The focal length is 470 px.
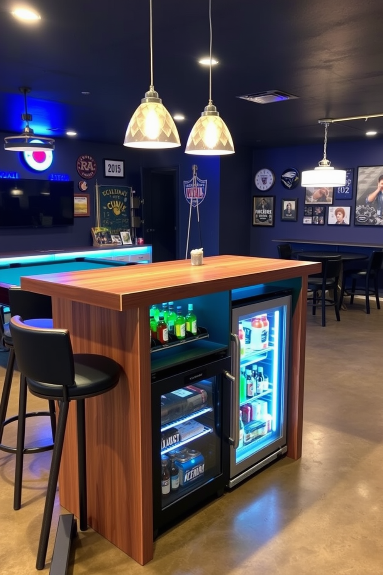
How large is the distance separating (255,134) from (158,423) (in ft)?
19.6

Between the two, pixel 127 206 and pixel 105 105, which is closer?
pixel 105 105

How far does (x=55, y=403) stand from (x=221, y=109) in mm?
3830

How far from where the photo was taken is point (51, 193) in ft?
25.6

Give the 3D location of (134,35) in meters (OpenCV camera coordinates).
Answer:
(-0.36, -1.60, 2.99)

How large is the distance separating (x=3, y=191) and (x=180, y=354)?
5932 millimetres

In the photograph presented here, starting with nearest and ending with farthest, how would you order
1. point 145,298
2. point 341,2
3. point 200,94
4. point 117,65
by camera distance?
point 145,298
point 341,2
point 117,65
point 200,94

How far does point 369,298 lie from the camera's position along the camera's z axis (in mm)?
7984

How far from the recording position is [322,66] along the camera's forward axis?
12.0ft

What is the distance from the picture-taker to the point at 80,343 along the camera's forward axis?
2355mm

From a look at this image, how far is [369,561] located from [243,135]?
6.35 meters

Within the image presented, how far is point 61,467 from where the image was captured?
2506 mm

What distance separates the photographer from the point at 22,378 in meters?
2.49

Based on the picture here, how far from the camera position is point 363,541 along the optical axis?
228cm

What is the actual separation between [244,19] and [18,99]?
306cm

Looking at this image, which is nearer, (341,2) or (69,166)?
(341,2)

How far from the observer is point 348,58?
343 centimetres

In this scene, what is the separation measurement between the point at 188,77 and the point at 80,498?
3329mm

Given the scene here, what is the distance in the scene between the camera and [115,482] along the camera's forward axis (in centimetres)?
221

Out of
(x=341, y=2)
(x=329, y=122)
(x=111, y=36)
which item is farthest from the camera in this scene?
(x=329, y=122)

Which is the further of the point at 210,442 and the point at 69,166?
the point at 69,166

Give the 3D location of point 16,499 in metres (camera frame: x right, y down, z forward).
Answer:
(-0.94, 1.14, 2.52)

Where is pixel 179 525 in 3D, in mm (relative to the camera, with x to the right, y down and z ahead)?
(-62, 1209, 2385)
